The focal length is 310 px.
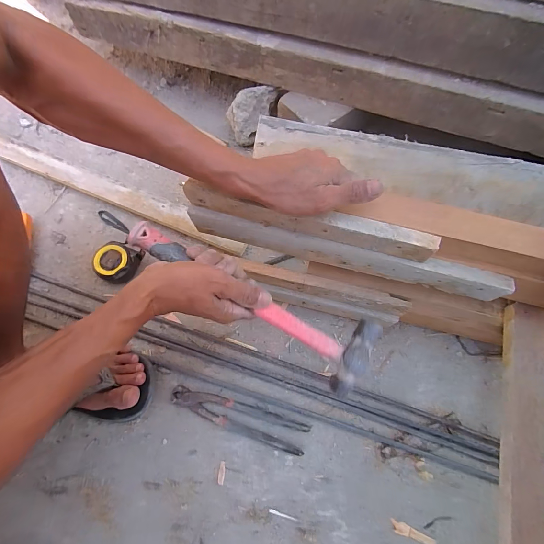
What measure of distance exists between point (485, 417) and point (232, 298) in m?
0.47

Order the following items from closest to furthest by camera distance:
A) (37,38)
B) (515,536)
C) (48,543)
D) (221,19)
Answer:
(37,38)
(515,536)
(48,543)
(221,19)

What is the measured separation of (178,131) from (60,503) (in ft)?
1.81

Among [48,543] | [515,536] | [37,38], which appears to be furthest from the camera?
[48,543]

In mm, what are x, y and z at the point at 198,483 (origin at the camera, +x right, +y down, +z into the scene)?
(-112, 320, 466)

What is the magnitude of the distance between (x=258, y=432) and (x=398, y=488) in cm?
22.1

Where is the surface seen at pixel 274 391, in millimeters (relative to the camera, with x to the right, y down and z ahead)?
(4, 195, 507)

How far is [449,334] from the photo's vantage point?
537 mm

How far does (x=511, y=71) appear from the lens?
1.538 feet

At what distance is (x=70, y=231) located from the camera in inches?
23.87

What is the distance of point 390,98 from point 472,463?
2.008 feet

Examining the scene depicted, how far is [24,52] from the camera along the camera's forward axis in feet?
0.82

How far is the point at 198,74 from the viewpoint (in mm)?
743

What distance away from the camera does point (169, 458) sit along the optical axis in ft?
1.56

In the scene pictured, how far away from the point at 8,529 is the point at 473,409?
72.5cm

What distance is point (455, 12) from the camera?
1.451ft

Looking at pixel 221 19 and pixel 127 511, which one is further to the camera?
pixel 221 19

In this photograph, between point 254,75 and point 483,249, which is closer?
point 483,249

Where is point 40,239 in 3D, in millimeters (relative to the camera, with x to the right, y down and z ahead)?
(-448, -63, 597)

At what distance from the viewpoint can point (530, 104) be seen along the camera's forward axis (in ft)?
1.58

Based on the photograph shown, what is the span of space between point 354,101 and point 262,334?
1.523 ft

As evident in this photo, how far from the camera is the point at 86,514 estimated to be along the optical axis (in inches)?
17.81

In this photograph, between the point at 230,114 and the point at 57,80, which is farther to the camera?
the point at 230,114
